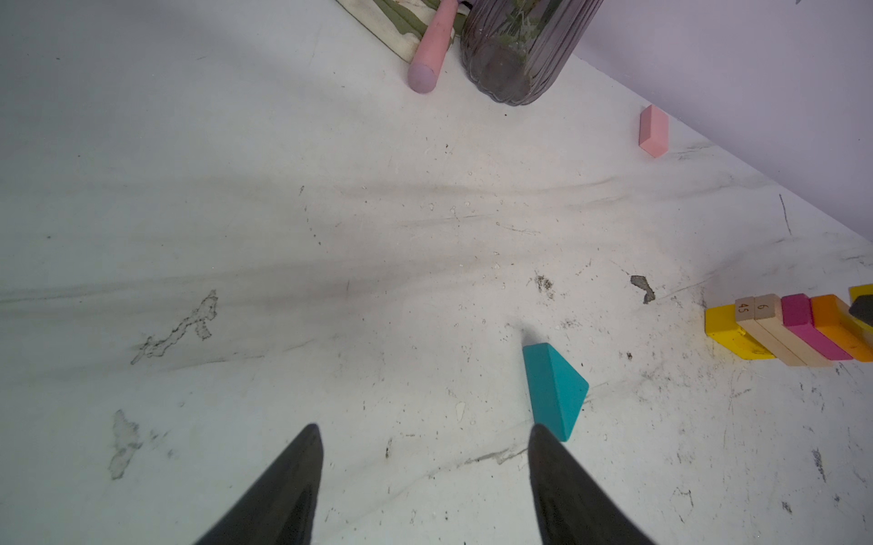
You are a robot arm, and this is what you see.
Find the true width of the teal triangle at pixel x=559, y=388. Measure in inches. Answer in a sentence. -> A grasp on the teal triangle at pixel x=559, y=388 requires a jaw opening of about 1.5in.
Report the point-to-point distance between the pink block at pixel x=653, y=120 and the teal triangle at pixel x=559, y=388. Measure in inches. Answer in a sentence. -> The distance separating the pink block at pixel x=653, y=120 and the teal triangle at pixel x=559, y=388 is roughly 14.1in.
